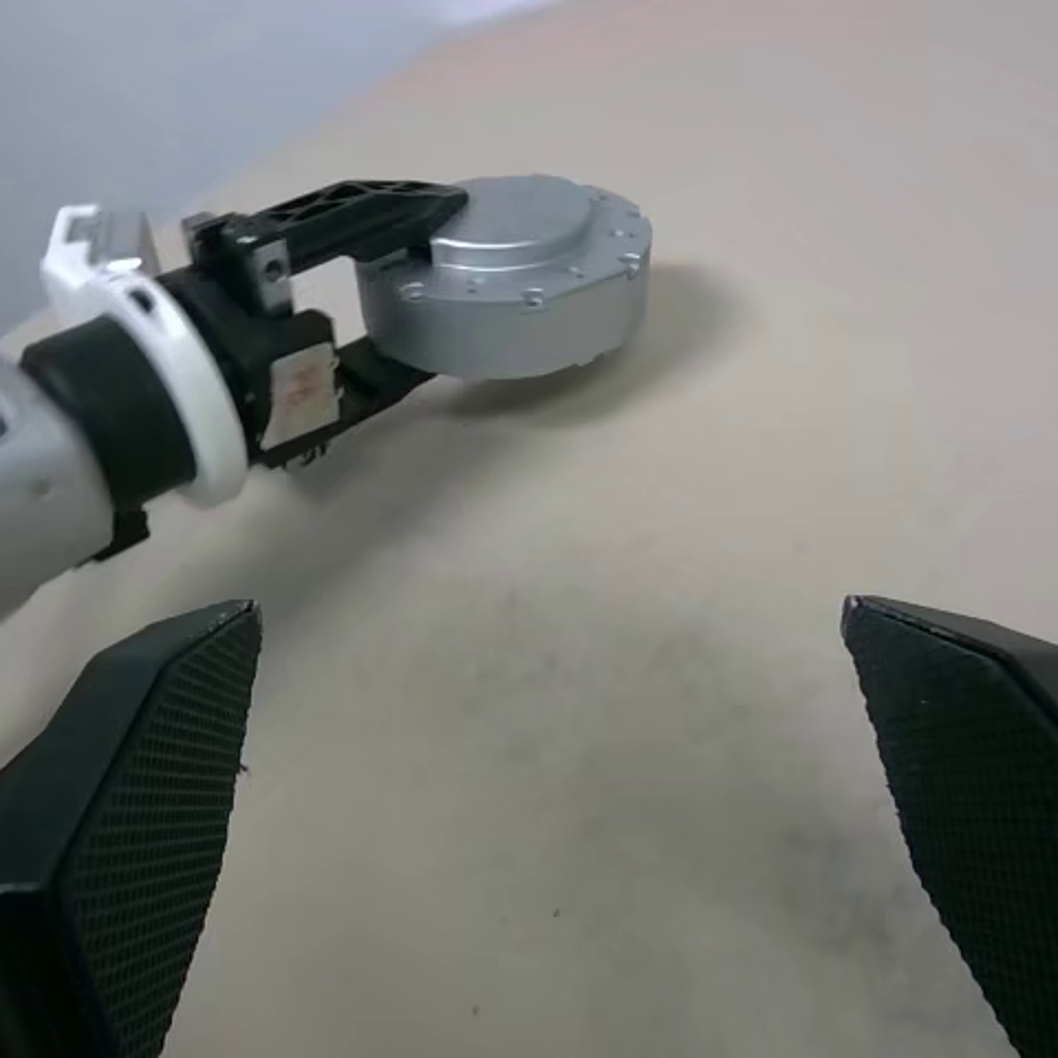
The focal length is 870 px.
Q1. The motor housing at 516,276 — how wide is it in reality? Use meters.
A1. Around 0.087 m across.

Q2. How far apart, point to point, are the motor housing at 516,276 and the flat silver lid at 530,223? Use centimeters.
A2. Close to 2.0 cm.

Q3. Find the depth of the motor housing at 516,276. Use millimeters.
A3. I'd estimate 246 mm.

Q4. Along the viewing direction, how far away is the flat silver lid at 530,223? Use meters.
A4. It's roughly 0.254 m from the lens.

